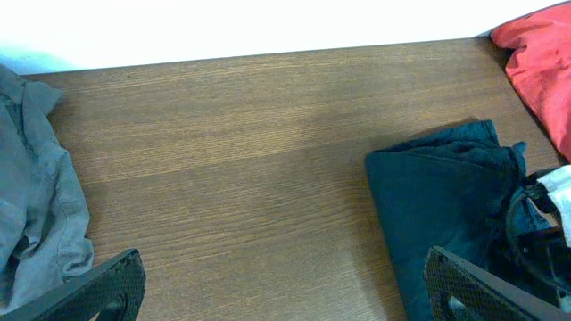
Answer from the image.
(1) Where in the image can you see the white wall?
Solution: <267, 26>
